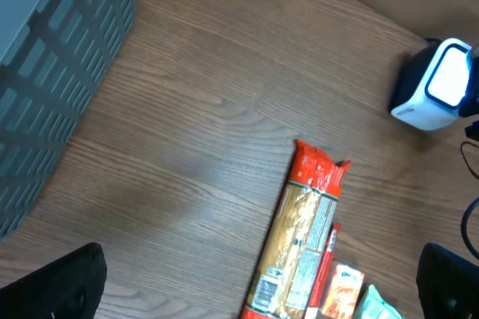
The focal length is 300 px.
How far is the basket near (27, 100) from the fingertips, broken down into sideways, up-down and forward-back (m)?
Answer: The three-part move needed to put the fingertips on the basket near (27, 100) is 0.161 metres to the left, 0.016 metres up and 0.130 metres forward.
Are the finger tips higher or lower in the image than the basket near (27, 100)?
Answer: The finger tips are lower in the image.
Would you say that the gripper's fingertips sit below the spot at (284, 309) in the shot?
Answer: No.
